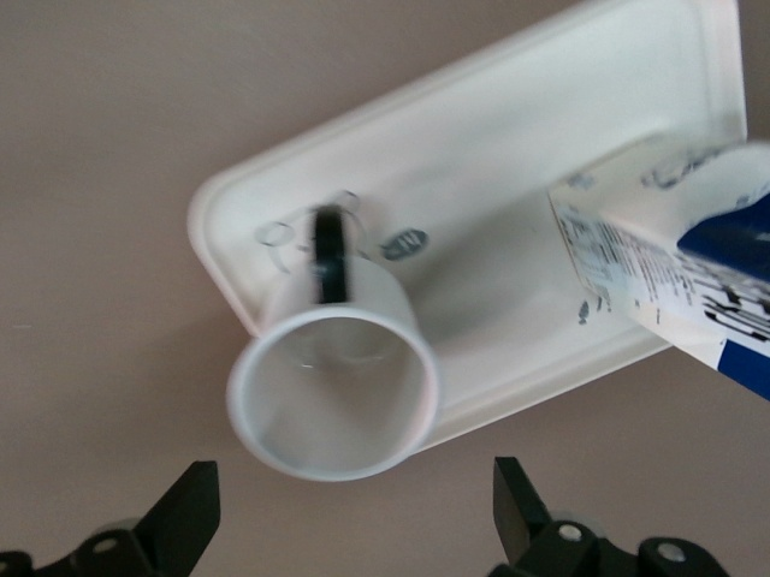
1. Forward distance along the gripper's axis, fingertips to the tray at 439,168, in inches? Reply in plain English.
The forward offset of the tray at 439,168 from the gripper's fingertips along the gripper's axis is 4.3 in.
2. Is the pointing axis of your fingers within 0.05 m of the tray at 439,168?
no
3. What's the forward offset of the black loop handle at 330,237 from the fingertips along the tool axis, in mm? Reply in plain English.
Projected onto the approach axis, the distance from the fingertips to the black loop handle at 330,237 comes to 59 mm.
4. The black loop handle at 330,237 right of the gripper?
no
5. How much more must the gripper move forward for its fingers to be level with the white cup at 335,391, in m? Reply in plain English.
Looking down the gripper's axis, the fingertips are behind the white cup at 335,391 by 0.119 m.
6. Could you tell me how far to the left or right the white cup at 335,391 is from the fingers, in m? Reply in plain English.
The horizontal offset in the image from the tool tip to the white cup at 335,391 is 0.022 m left.
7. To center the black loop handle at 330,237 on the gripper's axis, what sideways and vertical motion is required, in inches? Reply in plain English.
In the gripper's frame, pointing the fingers straight at the black loop handle at 330,237 calls for a shift of 0.7 in left and 3.3 in up.
